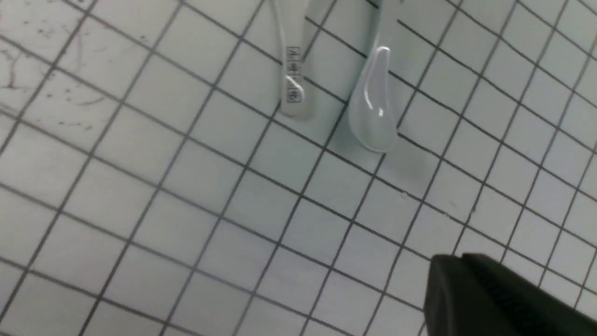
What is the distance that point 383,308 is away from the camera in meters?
0.360

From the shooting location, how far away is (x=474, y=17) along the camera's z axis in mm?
391

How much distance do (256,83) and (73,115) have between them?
0.130m

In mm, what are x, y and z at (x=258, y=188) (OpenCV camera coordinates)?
(-37, 10, 330)

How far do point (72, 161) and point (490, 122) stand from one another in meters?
0.350

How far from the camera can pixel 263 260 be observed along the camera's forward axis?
330 millimetres

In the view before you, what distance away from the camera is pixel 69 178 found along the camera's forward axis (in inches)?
11.48

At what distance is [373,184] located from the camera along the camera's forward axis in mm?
359

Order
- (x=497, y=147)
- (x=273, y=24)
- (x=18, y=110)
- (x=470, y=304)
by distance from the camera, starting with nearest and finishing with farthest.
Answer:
(x=470, y=304), (x=18, y=110), (x=273, y=24), (x=497, y=147)

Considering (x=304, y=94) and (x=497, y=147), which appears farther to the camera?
(x=497, y=147)

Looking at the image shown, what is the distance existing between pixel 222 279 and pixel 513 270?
0.270 meters

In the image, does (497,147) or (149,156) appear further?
(497,147)

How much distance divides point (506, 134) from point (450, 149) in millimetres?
63

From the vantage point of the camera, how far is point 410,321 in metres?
0.367

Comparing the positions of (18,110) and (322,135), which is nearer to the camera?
(18,110)

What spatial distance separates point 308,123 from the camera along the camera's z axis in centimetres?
34.3

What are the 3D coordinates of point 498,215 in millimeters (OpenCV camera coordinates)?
(179, 37, 396)

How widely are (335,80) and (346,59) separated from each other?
0.021 m

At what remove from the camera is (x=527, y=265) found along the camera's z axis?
405 mm

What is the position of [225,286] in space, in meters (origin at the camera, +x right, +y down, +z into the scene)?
(-0.062, 0.084, 0.322)

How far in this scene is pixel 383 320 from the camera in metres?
0.360

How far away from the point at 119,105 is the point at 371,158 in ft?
0.656

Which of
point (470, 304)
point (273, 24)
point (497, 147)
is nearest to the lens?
point (470, 304)
